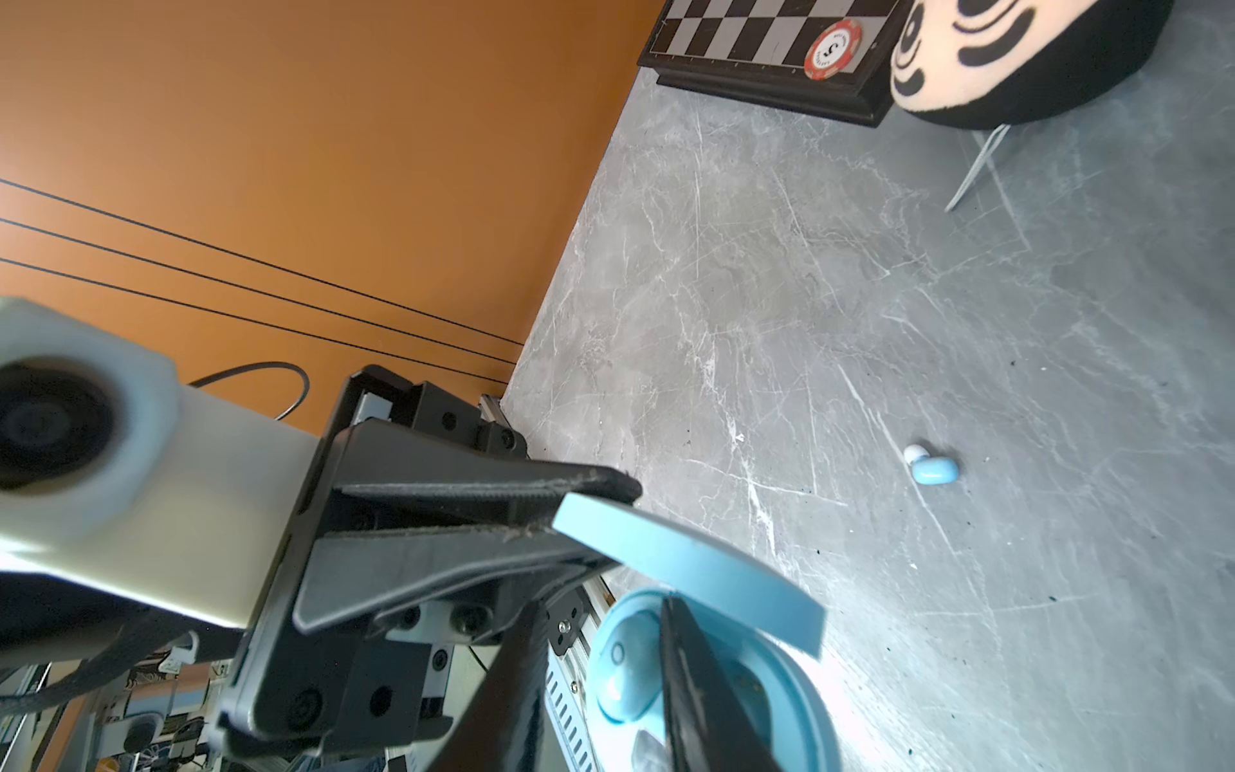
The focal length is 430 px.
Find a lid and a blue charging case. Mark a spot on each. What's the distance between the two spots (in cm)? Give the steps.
Lid: pixel (701, 567), depth ≈ 6.8 cm
Blue charging case: pixel (805, 695), depth ≈ 7.9 cm
Gap in the image plane ≈ 3.4 cm
Depth gap = 7.9 - 6.8 = 1.1 cm
Total distance = sqrt(gap in the image plane^2 + depth gap^2) = sqrt(3.4^2 + 1.1^2) = 3.6 cm
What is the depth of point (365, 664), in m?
0.119
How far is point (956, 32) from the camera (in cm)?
21.9
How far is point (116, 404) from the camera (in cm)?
8.5
